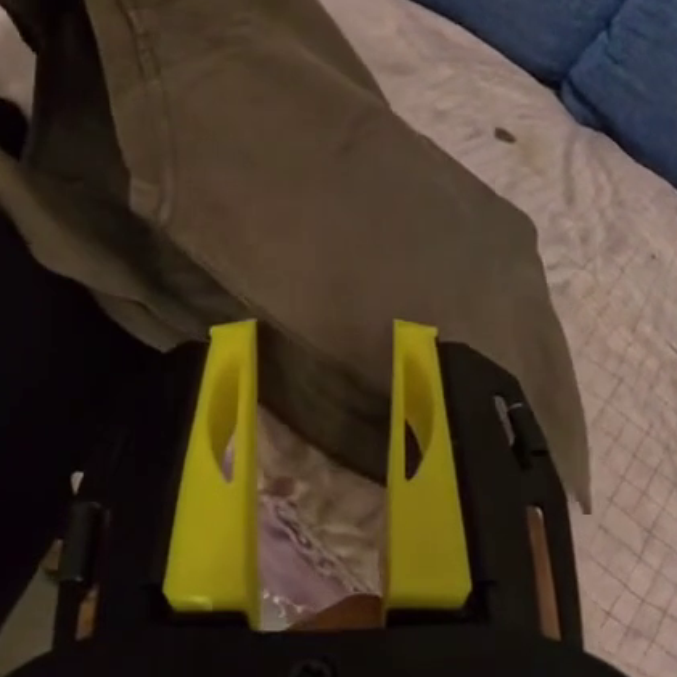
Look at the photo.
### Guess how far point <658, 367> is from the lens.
300 mm from the camera.

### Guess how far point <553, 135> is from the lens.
490 mm from the camera.

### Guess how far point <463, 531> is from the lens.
68 mm from the camera.

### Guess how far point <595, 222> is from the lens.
389 mm from the camera.

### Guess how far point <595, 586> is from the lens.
198 mm from the camera.

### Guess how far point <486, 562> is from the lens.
63 mm from the camera.

